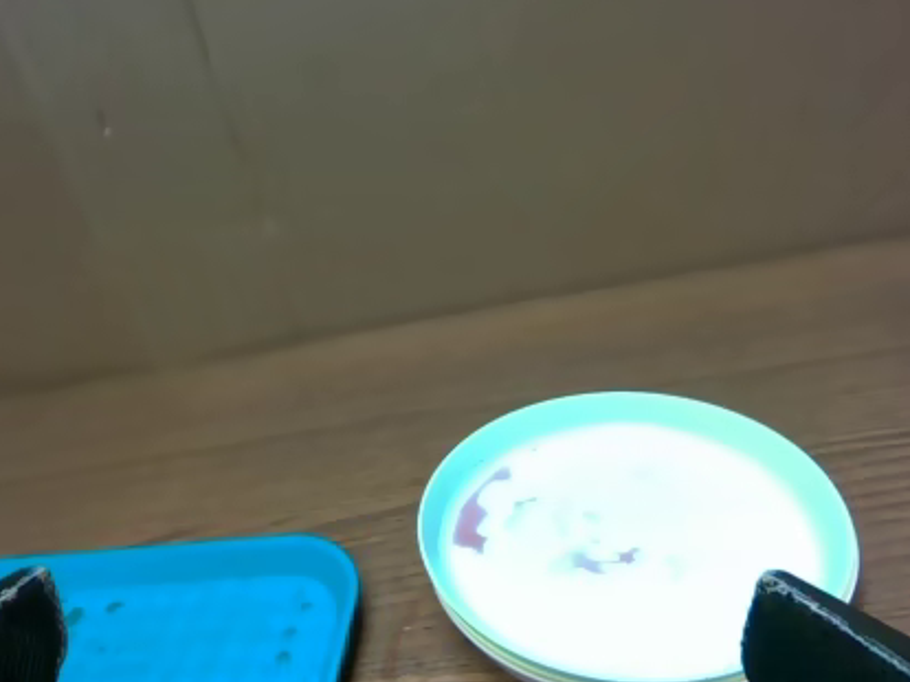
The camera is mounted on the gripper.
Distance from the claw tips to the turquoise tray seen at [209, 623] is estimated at 29.7 cm.
